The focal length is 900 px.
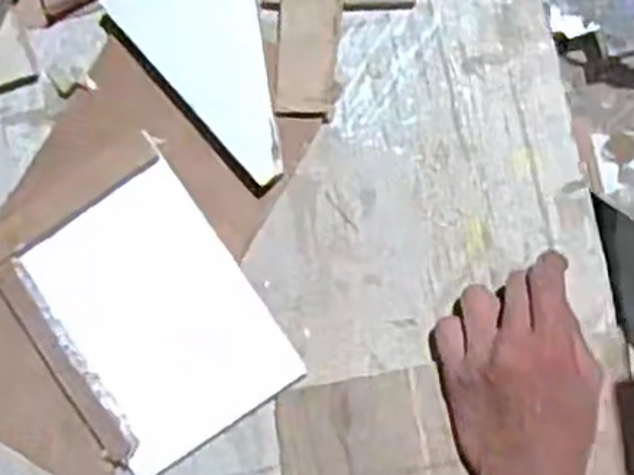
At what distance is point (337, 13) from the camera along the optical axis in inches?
22.45

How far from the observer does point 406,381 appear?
1.876 feet

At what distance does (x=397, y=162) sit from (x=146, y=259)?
0.571 ft

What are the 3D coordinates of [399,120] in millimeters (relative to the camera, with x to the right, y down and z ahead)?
(53, -76, 575)

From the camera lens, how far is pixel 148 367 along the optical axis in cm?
58.3

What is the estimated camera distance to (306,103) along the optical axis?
57.3cm

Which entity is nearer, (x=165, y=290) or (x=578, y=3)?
(x=165, y=290)

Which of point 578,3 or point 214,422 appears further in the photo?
point 578,3

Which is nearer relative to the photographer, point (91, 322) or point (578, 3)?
point (91, 322)

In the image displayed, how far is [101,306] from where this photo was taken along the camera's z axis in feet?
1.919

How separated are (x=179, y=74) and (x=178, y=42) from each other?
0.020m

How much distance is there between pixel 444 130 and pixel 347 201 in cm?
7.7

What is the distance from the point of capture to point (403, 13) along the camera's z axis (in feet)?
1.876

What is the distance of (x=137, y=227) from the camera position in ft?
1.917

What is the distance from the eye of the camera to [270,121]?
56.8 cm

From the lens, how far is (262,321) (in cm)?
58.1

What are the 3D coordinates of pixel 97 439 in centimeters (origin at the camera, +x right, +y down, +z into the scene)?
(-14.1, 13.0, 58.7)

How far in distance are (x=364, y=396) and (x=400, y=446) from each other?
0.040 meters

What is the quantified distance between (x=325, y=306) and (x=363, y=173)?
0.292ft

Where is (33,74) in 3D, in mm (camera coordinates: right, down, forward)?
(-187, -108, 599)

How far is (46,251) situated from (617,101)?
900 mm
